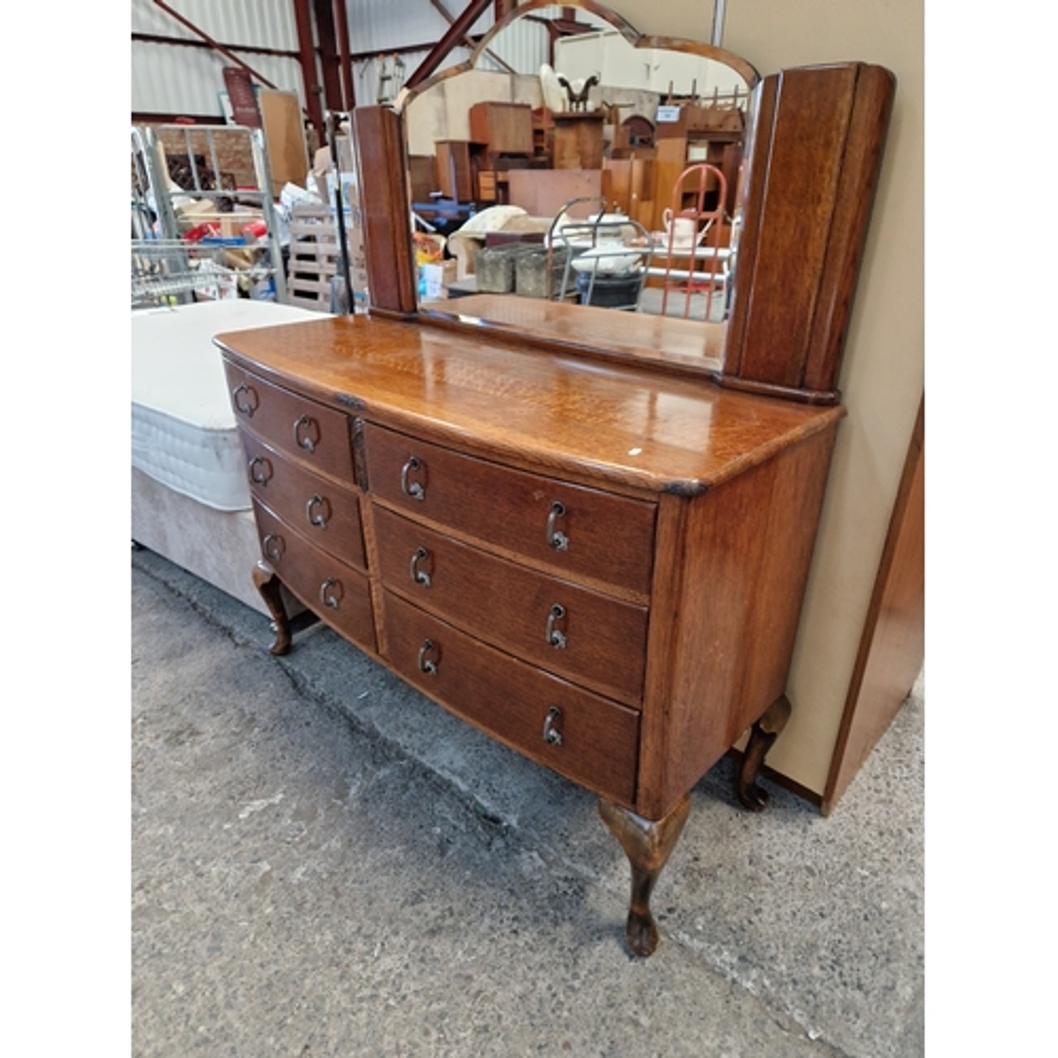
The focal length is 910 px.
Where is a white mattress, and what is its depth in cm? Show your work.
Position in the image: (193, 396)
Edge pixels: (183, 494), (202, 303)
Apparent size = √((202 − 183)² + (494 − 303)²) = 192 px
Actual size ≈ 50.5 cm
Distance = focal length × actual size ÷ apparent size = 910 × 50.5 ÷ 192 = 239.3 cm
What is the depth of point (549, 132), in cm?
175.0
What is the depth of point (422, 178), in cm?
196.1
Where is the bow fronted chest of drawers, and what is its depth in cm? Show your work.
Position in the image: (540, 546)
Edge pixels: (223, 350), (788, 705)
Apparent size = √((788 − 223)² + (705 − 350)²) = 667 px
Actual size ≈ 109.0 cm
Distance = focal length × actual size ÷ apparent size = 910 × 109.0 ÷ 667 = 148.7 cm
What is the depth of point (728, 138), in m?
1.48
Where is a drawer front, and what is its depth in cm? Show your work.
Position in the image: (517, 508)
Edge pixels: (367, 458), (652, 557)
Apparent size = √((652 − 367)² + (557 − 458)²) = 302 px
Actual size ≈ 46.0 cm
Distance = focal length × actual size ÷ apparent size = 910 × 46.0 ÷ 302 = 138.6 cm
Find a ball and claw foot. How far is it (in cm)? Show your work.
Position in the image: (644, 864)
Edge pixels: (640, 955), (646, 819)
Apparent size = √((646 − 640)² + (955 − 819)²) = 136 px
Actual size ≈ 22.3 cm
Distance = focal length × actual size ÷ apparent size = 910 × 22.3 ÷ 136 = 149.2 cm
